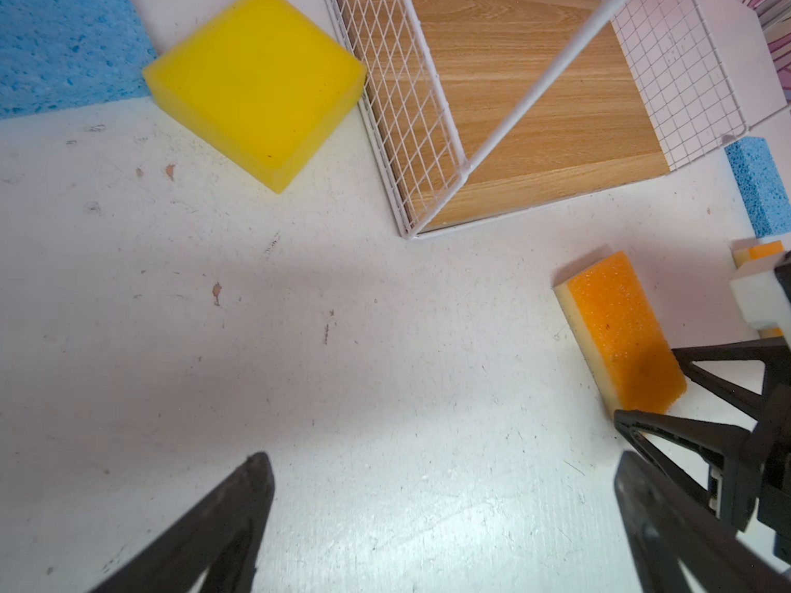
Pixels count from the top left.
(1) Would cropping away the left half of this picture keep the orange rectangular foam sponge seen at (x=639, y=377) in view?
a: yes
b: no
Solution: a
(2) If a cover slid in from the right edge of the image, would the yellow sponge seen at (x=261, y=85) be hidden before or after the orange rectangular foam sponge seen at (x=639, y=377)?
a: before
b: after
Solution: b
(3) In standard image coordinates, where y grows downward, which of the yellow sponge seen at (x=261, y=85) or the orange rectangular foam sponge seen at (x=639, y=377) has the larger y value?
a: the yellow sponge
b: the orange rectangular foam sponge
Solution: b
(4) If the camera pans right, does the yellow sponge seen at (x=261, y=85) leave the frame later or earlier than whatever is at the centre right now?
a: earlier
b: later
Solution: a
